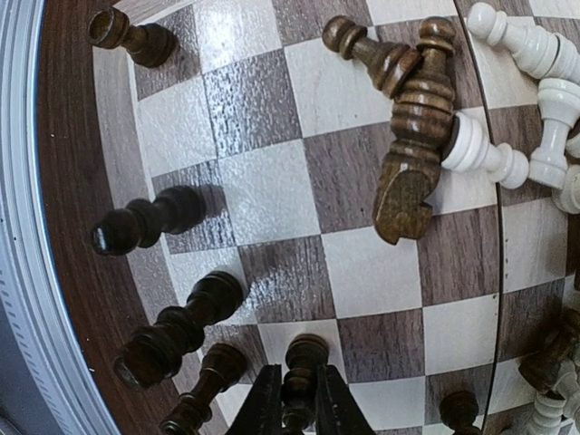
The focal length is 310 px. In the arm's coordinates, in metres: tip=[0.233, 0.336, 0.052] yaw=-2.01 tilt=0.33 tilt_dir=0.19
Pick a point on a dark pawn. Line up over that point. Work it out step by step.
Dark pawn: at (136, 226)
Where the gripper would land: (307, 355)
Error right in the picture ≈ -0.040 m
Error up in the picture ≈ 0.054 m
Picture right, in the arm's axes = (cos(yaw), sin(yaw)) = (cos(-2.01), sin(-2.01)) = (-0.425, -0.905)
Picture up, in the arm's axes = (-sin(yaw), cos(yaw)) = (0.905, -0.425)
Move = error right × picture right + error up × picture up = -0.040 × (-0.425, -0.905) + 0.054 × (0.905, -0.425) = (0.066, 0.013) m
New position = tip + move = (0.233, 0.336) + (0.066, 0.013) = (0.299, 0.349) m
Length of the move = √(0.066² + 0.013²) = 0.067 m
Lined up before moving (within 0.02 m)? 0.067 ≥ 0.02, so no
